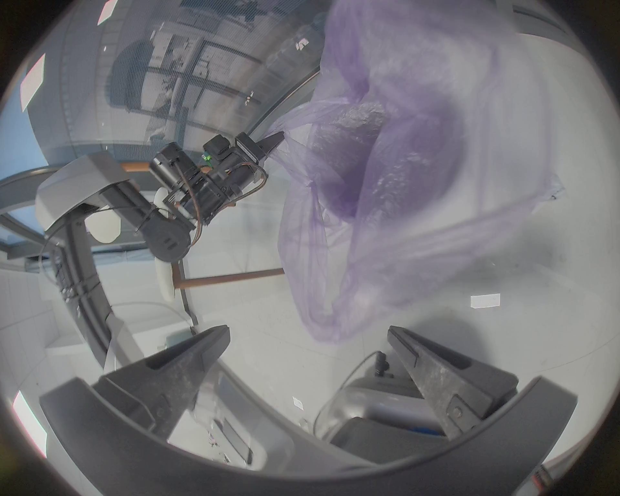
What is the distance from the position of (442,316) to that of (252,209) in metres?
0.849

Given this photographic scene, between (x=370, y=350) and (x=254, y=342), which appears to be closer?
(x=370, y=350)

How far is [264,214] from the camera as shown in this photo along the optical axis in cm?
73.1

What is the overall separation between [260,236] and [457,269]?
74.0 centimetres

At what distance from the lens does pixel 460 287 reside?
284 millimetres

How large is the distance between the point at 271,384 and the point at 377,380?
32.16 inches

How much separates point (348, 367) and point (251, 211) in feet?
2.581

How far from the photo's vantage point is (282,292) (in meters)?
0.692

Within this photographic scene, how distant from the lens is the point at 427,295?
1.094 feet

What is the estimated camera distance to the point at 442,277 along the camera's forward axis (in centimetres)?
31.2

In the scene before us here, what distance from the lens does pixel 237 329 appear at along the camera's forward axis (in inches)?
39.74

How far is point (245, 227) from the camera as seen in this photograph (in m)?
0.858

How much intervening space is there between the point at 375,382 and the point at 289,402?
744 mm

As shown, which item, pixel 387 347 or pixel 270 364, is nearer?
pixel 387 347

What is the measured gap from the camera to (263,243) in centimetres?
75.3

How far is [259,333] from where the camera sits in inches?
32.61

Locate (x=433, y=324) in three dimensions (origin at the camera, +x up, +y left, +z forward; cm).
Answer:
(-18.0, -29.6, 32.1)

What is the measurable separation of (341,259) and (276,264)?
311 mm

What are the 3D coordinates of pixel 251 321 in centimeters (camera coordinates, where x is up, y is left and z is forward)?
(-40.9, 32.8, 87.6)

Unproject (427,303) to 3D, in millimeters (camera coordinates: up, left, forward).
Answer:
(-129, -280, 334)
